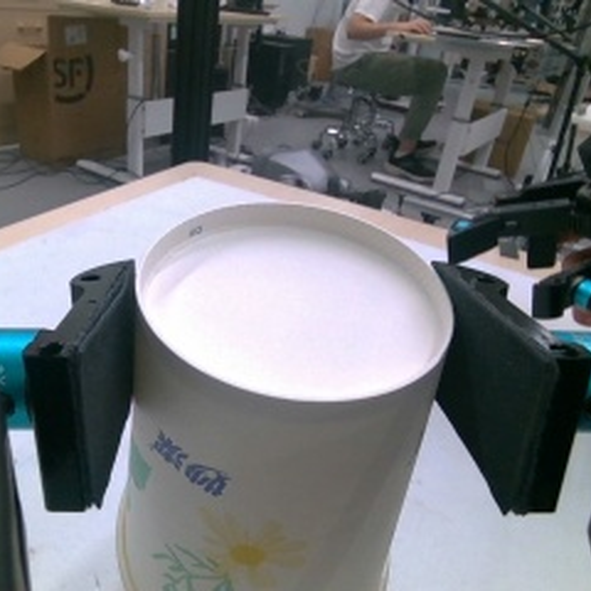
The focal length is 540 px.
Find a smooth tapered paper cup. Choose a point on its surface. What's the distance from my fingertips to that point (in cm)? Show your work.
Where the fingertips would meet: pixel (283, 324), depth ≈ 11.2 cm
Smooth tapered paper cup: pixel (294, 336), depth ≈ 9.1 cm
Ahead = object depth - fingertip depth = 9.1 - 11.2 = -2.1 cm
Right of the fingertips ≈ 0.0 cm
Down from the fingertips ≈ 0.1 cm
Total distance = sqrt(ahead^2 + right^2 + down^2) = sqrt((-2.1)^2 + 0.0^2 + 0.1^2) = 2.1 cm
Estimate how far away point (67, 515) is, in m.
0.250
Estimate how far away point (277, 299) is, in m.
0.098
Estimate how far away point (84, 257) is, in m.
0.475
